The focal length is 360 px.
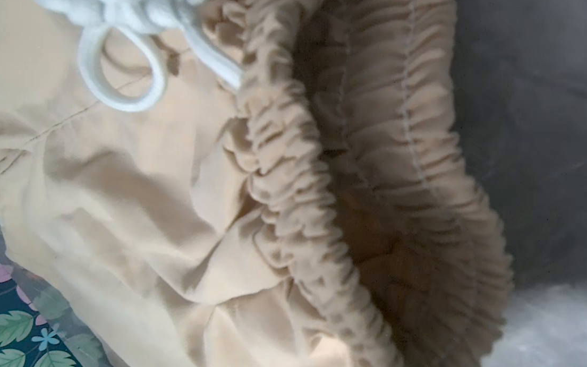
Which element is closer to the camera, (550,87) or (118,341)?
(550,87)

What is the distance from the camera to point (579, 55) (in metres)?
0.059

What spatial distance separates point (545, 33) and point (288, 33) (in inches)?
2.13

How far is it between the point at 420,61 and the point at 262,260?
8.9 cm

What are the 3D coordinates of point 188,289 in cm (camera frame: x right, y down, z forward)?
(-4.5, 4.6, 18.6)

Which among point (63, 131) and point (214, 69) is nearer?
point (214, 69)

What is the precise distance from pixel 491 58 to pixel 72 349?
2.490 ft

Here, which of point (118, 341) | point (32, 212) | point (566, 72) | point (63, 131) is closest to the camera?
point (566, 72)

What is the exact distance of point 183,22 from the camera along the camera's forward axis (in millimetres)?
109

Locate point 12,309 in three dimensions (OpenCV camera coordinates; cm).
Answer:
(-43.9, 19.6, 75.4)

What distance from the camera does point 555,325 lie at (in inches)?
3.33

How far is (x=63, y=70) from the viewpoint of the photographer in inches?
7.80

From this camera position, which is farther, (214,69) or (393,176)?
(214,69)

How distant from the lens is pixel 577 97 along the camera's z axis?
0.203 feet

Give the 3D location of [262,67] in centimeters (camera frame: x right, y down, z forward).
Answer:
(-0.5, -2.3, 8.2)

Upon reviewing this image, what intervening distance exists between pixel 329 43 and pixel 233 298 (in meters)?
0.111

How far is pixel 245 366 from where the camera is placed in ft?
0.598

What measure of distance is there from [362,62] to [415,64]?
13 mm

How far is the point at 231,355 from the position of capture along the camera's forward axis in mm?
186

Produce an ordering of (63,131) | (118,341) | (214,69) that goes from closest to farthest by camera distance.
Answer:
(214,69)
(63,131)
(118,341)

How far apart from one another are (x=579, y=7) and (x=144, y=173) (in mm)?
176

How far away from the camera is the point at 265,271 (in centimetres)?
13.8

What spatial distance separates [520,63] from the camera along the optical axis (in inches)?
2.66
